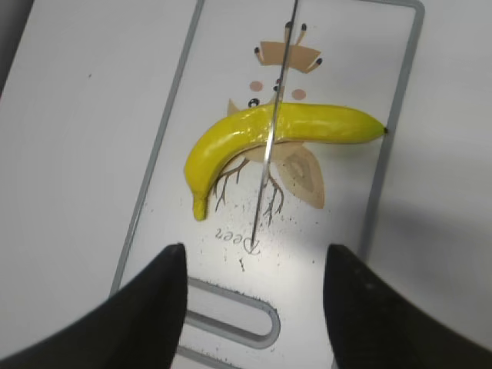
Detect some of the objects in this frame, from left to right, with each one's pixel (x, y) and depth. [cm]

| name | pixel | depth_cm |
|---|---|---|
| yellow banana | [240, 131] | 32.9 |
| white cutting board | [361, 46] | 35.3 |

